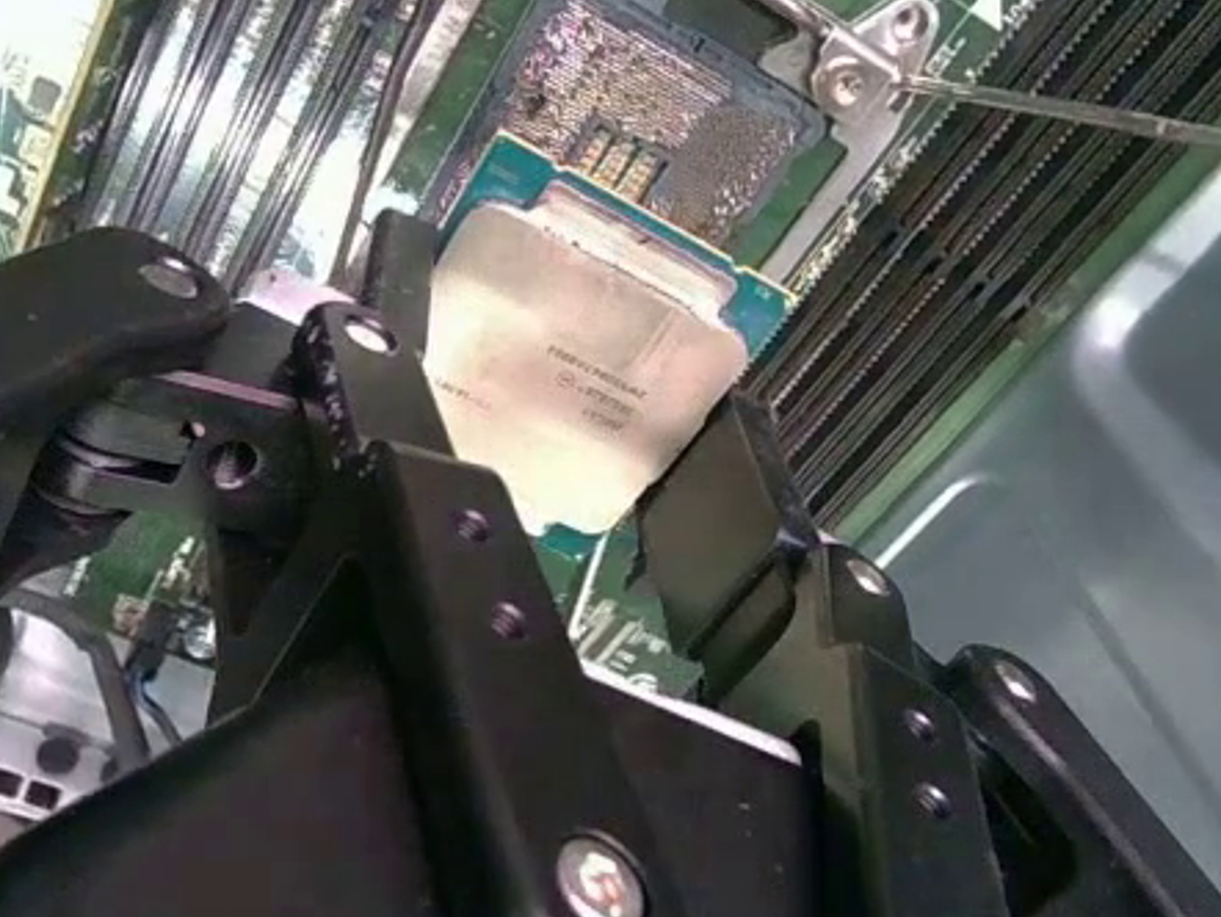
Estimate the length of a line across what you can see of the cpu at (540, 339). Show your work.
Actual span ≈ 4.3 cm
Opposite edges: (433, 275), (694, 431)
Apparent span = sqrt((694 - 433)^2 + (431 - 275)^2) = 304 px
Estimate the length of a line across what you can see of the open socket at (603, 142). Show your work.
Actual span ≈ 5.2 cm
Opposite edges: (489, 78), (751, 226)
Apparent span = sqrt((751 - 489)^2 + (226 - 78)^2) = 301 px
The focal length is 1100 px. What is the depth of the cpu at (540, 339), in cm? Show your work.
Distance from the camera = focal length * actual span / apparent span = 1100 * 4.3 / 304 = 15.6 cm
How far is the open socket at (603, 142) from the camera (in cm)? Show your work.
Distance from the camera = focal length * actual span / apparent span = 1100 * 5.2 / 301 = 19.0 cm
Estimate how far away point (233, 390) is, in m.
0.107
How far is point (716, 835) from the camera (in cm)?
8.1
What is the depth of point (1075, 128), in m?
0.182
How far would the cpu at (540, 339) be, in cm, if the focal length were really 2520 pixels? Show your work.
Distance from the camera = focal length * actual span / apparent span = 2520 * 4.3 / 304 = 35.6 cm
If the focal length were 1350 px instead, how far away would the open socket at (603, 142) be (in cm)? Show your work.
Distance from the camera = focal length * actual span / apparent span = 1350 * 5.2 / 301 = 23.3 cm
